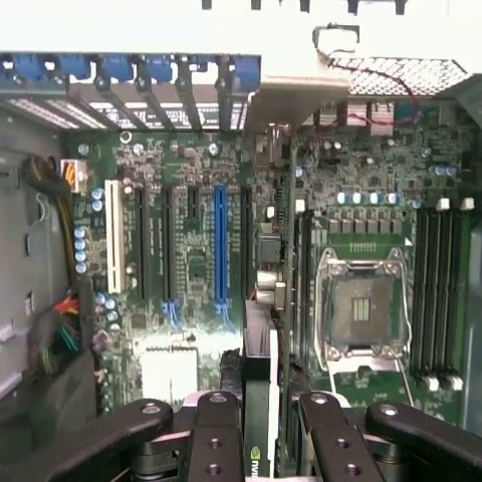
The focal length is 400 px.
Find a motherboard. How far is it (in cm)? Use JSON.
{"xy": [339, 235], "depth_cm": 31.9}
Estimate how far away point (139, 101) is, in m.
0.220
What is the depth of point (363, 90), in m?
0.266
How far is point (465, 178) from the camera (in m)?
0.319
